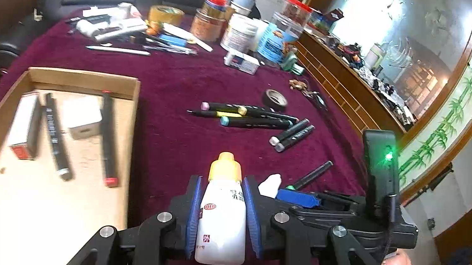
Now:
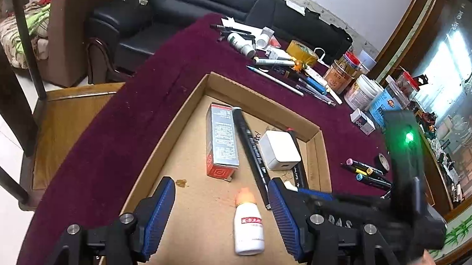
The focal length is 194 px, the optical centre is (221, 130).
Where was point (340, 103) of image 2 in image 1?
[210, 50]
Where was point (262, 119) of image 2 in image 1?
[76, 92]
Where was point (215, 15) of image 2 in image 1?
[79, 9]
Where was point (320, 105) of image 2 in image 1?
[176, 58]
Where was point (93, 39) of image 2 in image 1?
[0, 71]
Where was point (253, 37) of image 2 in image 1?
[109, 17]
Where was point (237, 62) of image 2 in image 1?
[78, 47]
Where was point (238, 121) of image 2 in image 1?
[46, 102]
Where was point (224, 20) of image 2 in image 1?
[85, 12]
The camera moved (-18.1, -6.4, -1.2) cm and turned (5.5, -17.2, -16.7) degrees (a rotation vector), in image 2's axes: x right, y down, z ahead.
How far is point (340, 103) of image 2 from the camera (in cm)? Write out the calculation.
Match in image 1: (210, 50)
Lens distortion: too large to triangulate
Depth ≈ 48.4 cm
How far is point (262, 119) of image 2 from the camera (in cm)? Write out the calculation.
Match in image 1: (76, 92)
Lens distortion: too large to triangulate
Depth ≈ 30.1 cm
